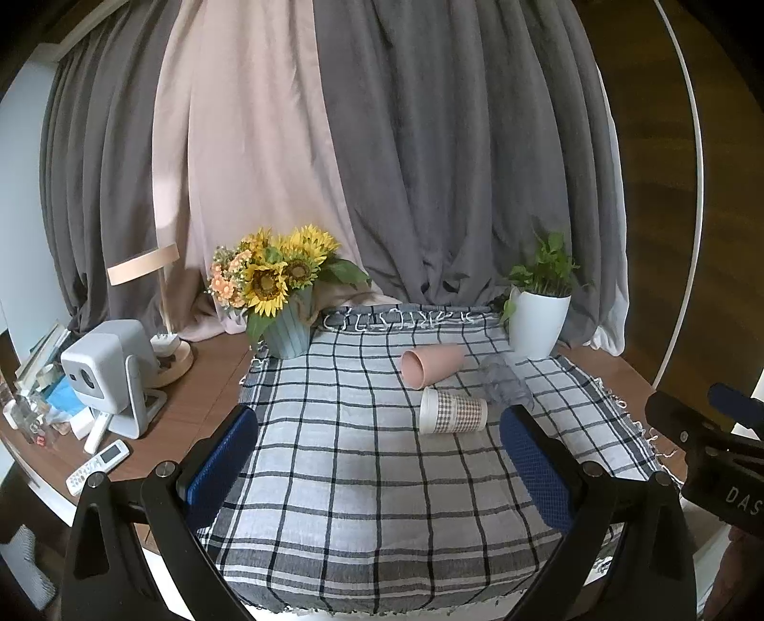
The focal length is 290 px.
**Question:** Which is more likely to get stuck when fed through a small hole, the white potted plant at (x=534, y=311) or the pink cup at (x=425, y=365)?
**Answer:** the white potted plant

**Question:** Suppose someone pokes the white potted plant so it slides right in the picture; does it go toward the centre or away from the centre of the frame?
**Answer:** away from the centre

**Question:** Suppose the white potted plant and the pink cup traded containers that were each made to measure. Which would end up with spare room, the white potted plant or the pink cup?
**Answer:** the pink cup

**Question:** Measured horizontally, which side edge of the photo is a shorter distance from the white potted plant: left or right?
**Answer:** right

